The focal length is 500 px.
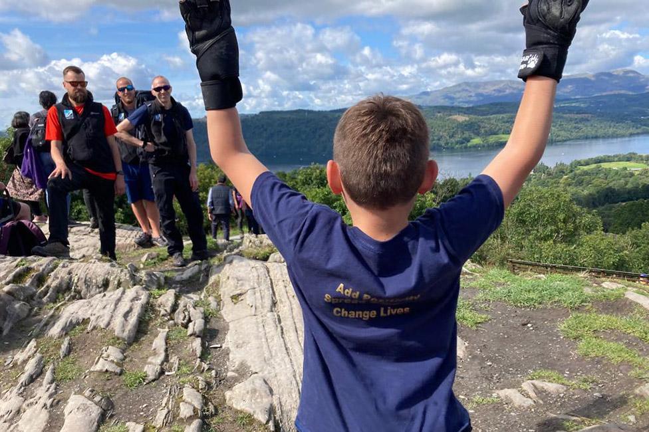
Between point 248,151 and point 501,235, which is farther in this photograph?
point 501,235

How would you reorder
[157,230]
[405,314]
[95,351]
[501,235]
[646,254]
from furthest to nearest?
[646,254] > [501,235] > [157,230] > [95,351] > [405,314]

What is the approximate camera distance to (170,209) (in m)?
7.45

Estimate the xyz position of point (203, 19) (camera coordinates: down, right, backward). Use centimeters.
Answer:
(-69, -43, -177)

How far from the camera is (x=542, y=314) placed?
631 centimetres

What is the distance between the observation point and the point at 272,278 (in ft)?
21.8

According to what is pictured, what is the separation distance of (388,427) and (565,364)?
425 centimetres

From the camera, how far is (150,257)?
8.11 meters

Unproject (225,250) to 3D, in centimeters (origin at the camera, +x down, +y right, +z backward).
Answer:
(62, -177, -896)

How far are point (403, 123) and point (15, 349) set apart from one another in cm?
477

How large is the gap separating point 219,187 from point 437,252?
39.2 feet

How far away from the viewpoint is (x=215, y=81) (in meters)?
1.78

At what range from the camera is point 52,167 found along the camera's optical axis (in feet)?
26.6

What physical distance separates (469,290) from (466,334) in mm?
1346

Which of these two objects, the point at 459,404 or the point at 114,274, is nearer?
the point at 459,404

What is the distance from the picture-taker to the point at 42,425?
3814 millimetres

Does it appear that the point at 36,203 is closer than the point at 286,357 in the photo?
No

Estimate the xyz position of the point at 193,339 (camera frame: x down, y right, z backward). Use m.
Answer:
(1.24, -1.31, -5.04)

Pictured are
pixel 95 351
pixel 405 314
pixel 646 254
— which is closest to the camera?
pixel 405 314

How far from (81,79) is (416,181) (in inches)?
250

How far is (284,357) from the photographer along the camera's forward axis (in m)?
4.88

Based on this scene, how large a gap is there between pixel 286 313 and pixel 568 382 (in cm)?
299

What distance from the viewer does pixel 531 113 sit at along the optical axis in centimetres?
175
